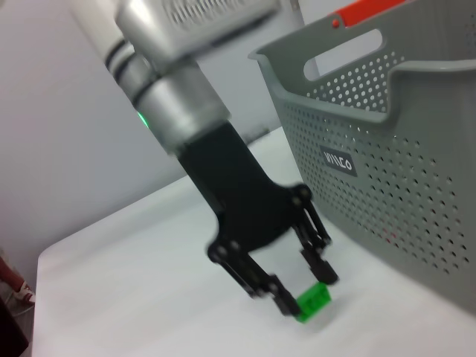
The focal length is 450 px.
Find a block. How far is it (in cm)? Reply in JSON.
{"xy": [312, 301], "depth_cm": 36.8}
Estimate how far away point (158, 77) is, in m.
0.330
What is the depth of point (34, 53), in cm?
73.9
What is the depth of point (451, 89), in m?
0.230
